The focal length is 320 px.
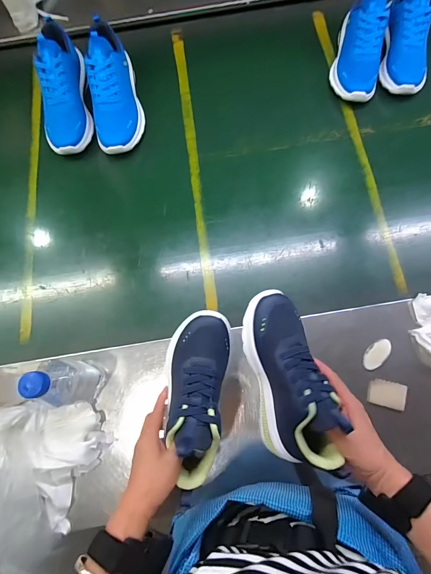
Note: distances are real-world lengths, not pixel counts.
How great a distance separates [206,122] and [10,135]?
521 millimetres

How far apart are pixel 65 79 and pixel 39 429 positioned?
648mm

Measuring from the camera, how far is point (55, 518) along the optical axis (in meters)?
0.48

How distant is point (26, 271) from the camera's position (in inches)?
24.13

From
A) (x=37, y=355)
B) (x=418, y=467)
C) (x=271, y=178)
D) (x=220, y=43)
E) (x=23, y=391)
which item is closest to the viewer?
(x=23, y=391)

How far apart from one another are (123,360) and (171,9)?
0.82 meters

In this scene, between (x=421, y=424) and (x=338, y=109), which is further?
(x=338, y=109)

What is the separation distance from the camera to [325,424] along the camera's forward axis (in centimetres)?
32.9

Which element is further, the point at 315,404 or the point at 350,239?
the point at 350,239

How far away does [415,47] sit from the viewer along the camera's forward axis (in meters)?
0.65

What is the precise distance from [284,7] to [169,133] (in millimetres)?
424

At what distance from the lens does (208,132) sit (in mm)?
679

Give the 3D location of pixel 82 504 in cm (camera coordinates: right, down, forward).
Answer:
(-21.7, 35.6, 51.6)

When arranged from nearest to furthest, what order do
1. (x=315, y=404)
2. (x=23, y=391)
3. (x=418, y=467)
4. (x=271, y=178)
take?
(x=315, y=404), (x=23, y=391), (x=418, y=467), (x=271, y=178)

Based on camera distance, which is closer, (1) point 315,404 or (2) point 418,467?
(1) point 315,404

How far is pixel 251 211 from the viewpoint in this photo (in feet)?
2.05

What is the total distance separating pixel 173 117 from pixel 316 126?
0.31 metres

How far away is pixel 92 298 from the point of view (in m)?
0.60

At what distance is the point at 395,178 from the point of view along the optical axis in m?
0.63

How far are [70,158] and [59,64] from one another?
17.0 cm

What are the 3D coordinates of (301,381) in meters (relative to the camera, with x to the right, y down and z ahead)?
(0.095, 0.105, 0.350)

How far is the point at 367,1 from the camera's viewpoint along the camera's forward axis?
0.62m

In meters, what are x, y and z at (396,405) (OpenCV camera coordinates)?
(0.288, 0.189, 0.503)
